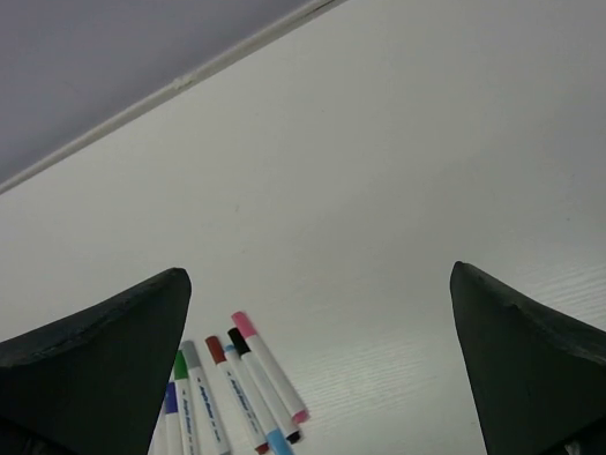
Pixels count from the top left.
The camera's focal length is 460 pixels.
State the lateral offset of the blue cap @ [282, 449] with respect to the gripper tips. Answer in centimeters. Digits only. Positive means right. -4.1
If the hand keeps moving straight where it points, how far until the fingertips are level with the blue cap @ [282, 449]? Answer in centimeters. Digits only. 1.8
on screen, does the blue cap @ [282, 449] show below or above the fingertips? below
